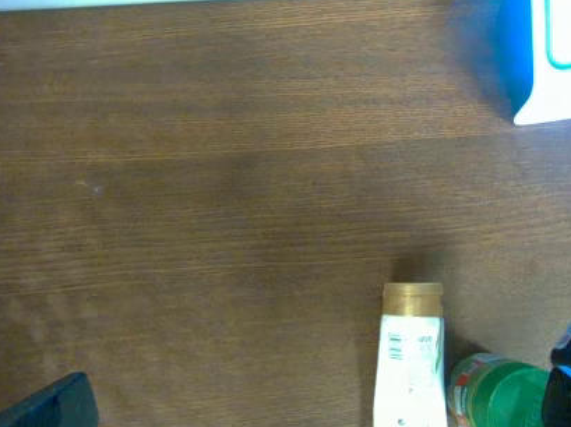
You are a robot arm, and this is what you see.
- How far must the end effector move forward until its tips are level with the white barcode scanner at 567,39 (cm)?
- It's 32.3 cm.
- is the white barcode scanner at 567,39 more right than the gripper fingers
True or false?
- True
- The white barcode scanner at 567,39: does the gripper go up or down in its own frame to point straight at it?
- Move the gripper up.
